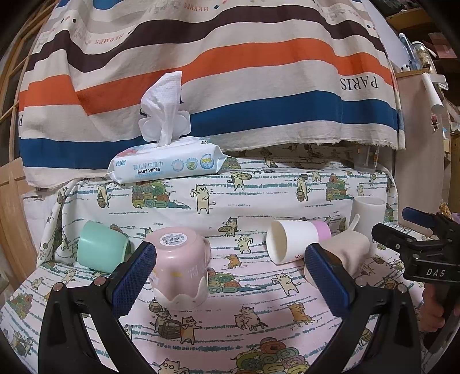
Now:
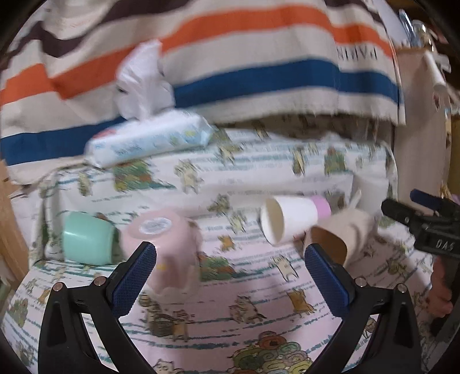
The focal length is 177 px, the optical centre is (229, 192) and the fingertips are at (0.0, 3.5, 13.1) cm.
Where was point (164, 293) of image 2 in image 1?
[174, 301]
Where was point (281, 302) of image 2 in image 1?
[282, 313]
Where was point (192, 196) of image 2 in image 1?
[204, 217]
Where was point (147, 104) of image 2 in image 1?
[167, 130]
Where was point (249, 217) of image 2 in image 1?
[256, 239]
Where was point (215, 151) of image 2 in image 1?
[227, 177]
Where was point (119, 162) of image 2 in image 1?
[138, 180]
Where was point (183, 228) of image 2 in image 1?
[198, 242]
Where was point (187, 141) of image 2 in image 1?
[202, 166]
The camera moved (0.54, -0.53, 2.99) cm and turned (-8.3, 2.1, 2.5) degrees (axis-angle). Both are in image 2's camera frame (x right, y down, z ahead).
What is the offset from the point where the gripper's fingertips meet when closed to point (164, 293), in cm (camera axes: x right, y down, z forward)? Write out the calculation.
Match in image 1: (174, 301)
Lens distortion: too large to triangulate
Depth ≈ 16.6 cm
Right of the camera ≈ -7.3 cm
Down from the camera ≈ 11.4 cm
Offset = (right, down, depth) - fingertips = (-7.3, 11.4, 16.6) - (0.0, 3.5, 13.1) = (-7.3, 7.9, 3.5) cm
Between the fingers? no
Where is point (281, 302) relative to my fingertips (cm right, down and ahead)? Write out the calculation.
Match in image 1: (282, 313)
Lens distortion: too large to triangulate
Depth ≈ 17.0 cm
Right of the camera ≈ 6.0 cm
Down from the camera ≈ 12.8 cm
Offset = (right, down, depth) - fingertips = (6.0, 12.8, 17.0) - (0.0, 3.5, 13.1) = (6.0, 9.3, 3.9) cm
Between the fingers? no
